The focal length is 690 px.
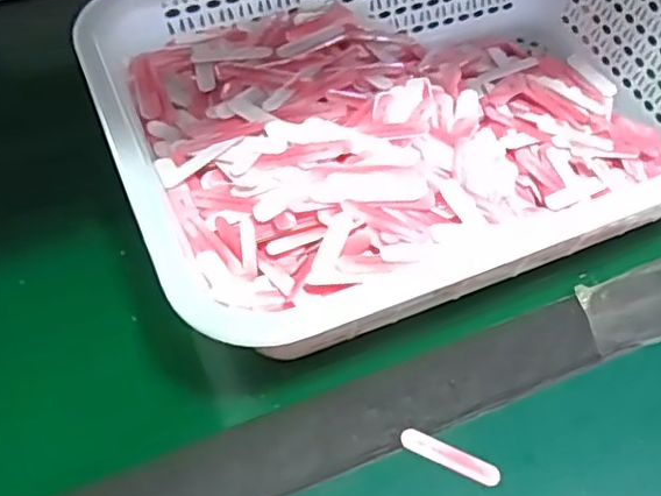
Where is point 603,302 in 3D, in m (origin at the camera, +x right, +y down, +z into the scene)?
(0.156, 0.031, 0.375)

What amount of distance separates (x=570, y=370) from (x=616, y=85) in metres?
0.23

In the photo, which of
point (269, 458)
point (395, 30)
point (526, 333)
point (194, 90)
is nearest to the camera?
point (269, 458)

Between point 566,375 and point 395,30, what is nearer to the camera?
point 566,375

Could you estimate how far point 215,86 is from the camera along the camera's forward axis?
416 mm

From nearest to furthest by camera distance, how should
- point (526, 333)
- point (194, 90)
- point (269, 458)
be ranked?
point (269, 458)
point (526, 333)
point (194, 90)

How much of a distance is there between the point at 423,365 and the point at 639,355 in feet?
0.39

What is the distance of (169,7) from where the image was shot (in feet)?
1.45

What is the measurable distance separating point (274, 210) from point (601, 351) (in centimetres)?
19.1

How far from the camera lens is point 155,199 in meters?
0.34

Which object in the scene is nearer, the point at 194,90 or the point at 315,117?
the point at 315,117

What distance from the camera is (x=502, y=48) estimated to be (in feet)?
1.67

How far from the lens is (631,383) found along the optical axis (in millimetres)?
343

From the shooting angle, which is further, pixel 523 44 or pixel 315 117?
pixel 523 44

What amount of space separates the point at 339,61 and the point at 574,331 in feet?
0.68

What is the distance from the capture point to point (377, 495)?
31.5 cm

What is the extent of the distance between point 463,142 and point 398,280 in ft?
0.29

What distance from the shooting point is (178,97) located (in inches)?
16.39

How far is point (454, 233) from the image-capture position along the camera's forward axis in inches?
13.53

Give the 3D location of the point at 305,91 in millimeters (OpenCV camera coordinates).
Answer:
(-13, -88, 400)

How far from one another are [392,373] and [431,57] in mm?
250

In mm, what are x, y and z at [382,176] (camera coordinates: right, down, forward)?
(27, -36, 351)

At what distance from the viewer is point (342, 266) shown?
32.8 centimetres
